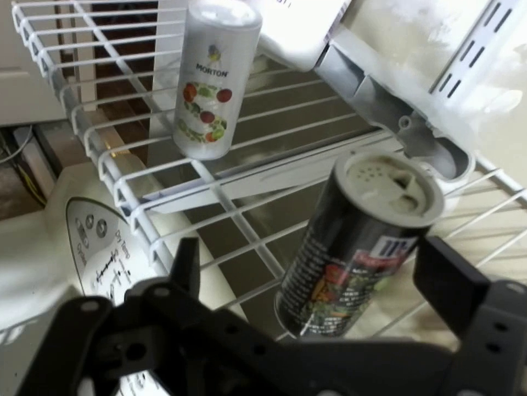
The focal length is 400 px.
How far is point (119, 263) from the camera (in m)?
0.430
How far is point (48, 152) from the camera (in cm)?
179.9
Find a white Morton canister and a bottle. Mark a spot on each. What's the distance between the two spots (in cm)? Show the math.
White Morton canister: pixel (223, 22), depth ≈ 21.2 cm
Bottle: pixel (301, 21), depth ≈ 32.3 cm
Difference in the image plane ≈ 7.8 cm
Depth difference = 32.3 - 21.2 = 11.1 cm
Distance = √(difference in the image plane² + depth difference²) = √(7.8² + 11.1²) = 13.6 cm
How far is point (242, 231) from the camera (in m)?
0.232
